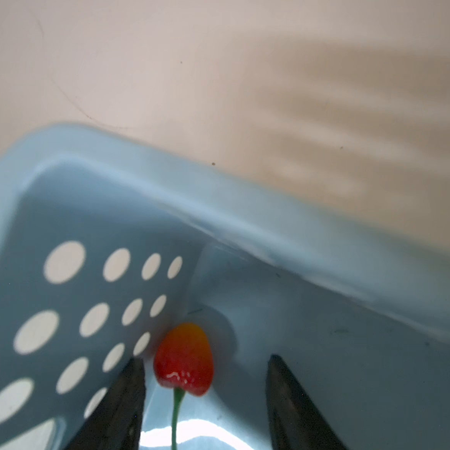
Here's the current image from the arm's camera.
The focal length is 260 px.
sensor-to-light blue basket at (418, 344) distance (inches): 3.4
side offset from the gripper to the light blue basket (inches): right by 2.9
